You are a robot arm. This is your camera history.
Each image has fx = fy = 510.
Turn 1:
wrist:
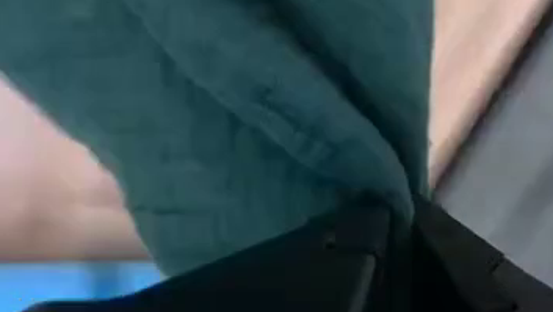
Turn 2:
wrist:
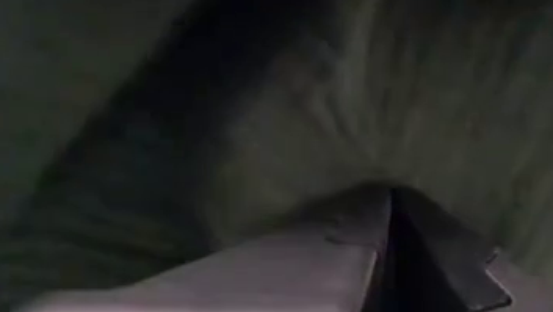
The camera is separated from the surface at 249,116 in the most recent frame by 101 mm.
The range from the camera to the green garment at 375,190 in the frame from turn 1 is 101 mm.
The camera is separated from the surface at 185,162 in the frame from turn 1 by 149 mm.
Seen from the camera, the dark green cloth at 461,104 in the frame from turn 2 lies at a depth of 109 mm.
